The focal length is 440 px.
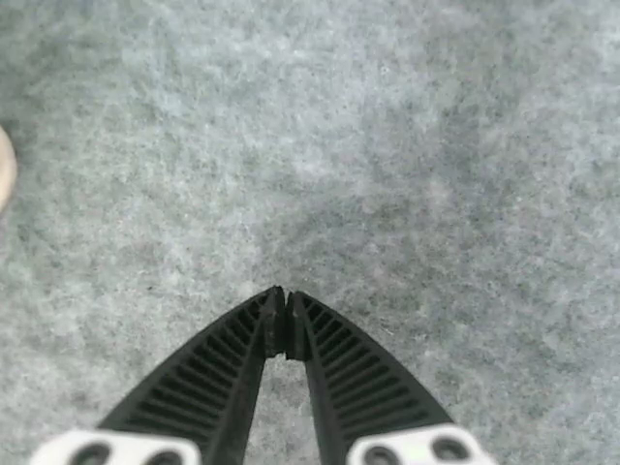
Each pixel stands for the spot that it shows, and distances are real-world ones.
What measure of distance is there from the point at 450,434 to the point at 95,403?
0.116m

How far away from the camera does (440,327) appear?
14.4 cm

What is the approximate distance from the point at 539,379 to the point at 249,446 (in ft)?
0.322

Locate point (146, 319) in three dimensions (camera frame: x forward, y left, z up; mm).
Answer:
(140, 50, -29)

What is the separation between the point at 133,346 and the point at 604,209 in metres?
0.157

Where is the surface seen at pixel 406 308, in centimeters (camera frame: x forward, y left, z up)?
(14.3, -3.3, -2.6)

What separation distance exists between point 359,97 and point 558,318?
0.318 feet

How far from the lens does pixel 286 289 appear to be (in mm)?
140

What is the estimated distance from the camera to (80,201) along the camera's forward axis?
0.445ft

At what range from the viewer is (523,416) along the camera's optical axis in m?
0.147

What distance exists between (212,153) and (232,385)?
0.072 metres

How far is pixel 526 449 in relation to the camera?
0.148 meters

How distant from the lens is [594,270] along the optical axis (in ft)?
0.473

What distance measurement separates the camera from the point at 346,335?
10.9 centimetres

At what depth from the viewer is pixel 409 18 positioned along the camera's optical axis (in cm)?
13.3

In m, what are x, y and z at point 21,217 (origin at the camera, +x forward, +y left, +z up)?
(0.135, 0.087, 0.003)

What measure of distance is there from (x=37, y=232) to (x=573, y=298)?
0.564 ft

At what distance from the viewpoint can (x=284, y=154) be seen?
13.6cm
